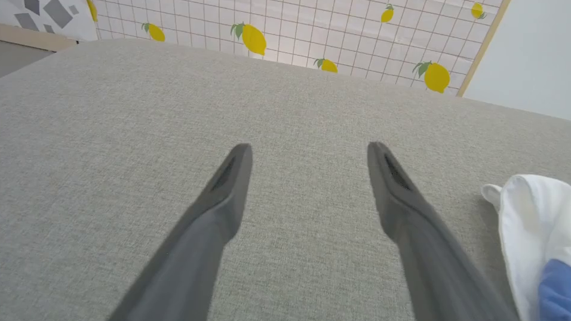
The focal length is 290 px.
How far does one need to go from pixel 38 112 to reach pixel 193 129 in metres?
0.157

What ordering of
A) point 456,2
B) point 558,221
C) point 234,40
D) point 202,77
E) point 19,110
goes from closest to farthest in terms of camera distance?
point 558,221 < point 19,110 < point 202,77 < point 456,2 < point 234,40

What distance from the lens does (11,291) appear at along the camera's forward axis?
0.170 metres

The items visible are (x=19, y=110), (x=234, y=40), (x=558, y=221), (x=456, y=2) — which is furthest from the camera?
(x=234, y=40)

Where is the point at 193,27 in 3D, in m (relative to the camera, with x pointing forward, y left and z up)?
(0.951, 0.306, 0.443)

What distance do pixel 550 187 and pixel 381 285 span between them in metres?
0.142

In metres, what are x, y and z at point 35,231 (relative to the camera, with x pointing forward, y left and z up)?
(0.197, 0.163, -0.046)

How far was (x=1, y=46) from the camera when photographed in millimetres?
1130

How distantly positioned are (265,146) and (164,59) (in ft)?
0.770

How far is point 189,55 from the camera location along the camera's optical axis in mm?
430

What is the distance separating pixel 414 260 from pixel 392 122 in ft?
0.931

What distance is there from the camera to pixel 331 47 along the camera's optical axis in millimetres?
899

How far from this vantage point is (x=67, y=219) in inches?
8.11

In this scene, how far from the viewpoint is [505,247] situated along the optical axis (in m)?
0.192

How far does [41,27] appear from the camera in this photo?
42.12 inches

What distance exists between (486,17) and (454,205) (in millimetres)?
791

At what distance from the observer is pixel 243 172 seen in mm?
107

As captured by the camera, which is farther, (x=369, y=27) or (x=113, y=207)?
(x=369, y=27)

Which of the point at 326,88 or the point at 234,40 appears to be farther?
the point at 234,40

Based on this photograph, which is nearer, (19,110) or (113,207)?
(113,207)

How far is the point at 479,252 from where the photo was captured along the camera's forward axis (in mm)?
212

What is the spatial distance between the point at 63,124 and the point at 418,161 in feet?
1.125

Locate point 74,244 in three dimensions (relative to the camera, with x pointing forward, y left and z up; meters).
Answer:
(0.194, 0.134, -0.053)
